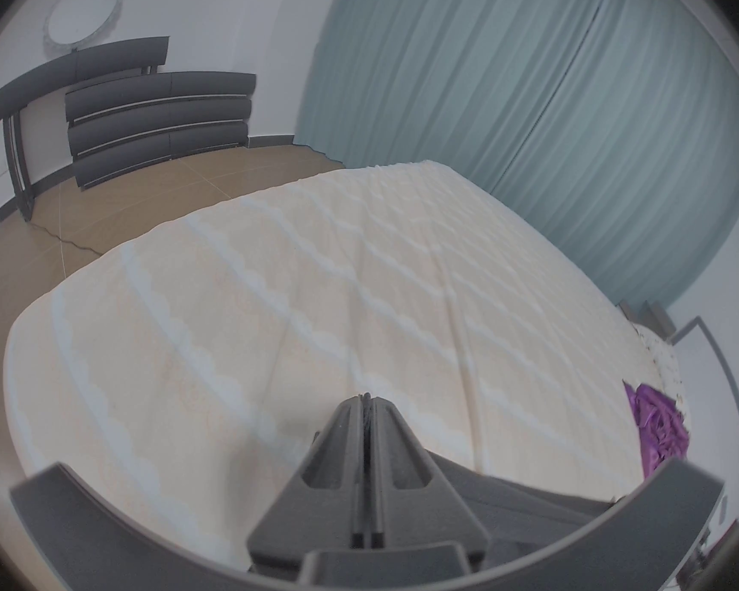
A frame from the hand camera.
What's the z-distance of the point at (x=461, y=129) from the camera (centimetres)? 116.0cm
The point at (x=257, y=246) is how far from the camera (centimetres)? 20.7cm
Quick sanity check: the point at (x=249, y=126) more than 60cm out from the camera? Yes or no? yes
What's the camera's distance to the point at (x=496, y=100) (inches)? 37.6in
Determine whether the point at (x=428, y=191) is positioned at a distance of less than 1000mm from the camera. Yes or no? yes
